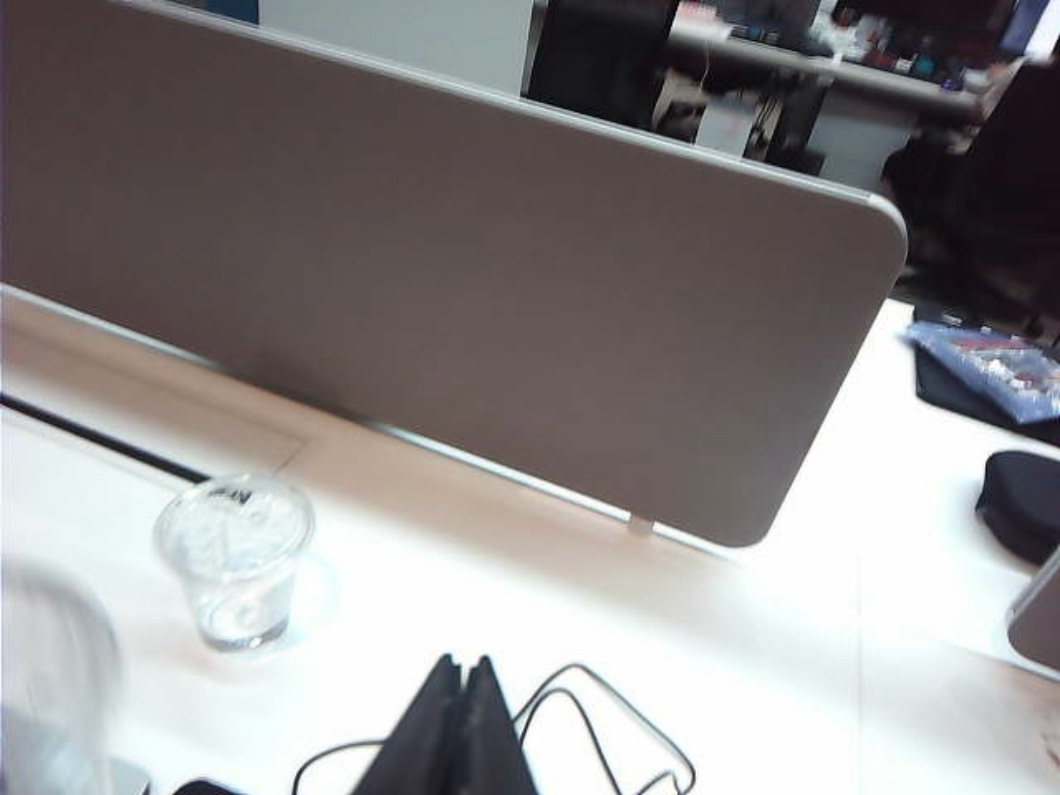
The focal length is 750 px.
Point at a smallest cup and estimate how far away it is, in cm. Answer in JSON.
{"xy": [236, 562], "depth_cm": 46.4}
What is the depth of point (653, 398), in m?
0.597
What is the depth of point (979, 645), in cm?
65.3
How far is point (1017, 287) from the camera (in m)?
2.752
